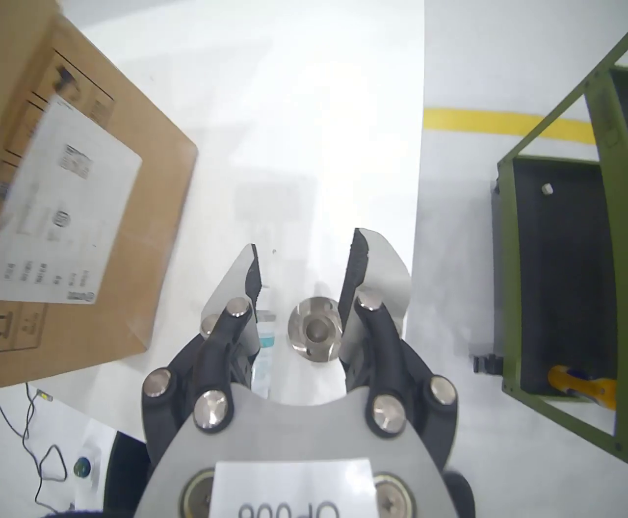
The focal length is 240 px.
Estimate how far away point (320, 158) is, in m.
0.244
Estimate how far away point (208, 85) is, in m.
0.292
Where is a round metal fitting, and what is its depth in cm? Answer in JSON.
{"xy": [315, 328], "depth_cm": 19.6}
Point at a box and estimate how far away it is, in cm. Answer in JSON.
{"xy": [131, 277], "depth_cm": 21.6}
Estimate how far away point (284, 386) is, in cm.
20.9
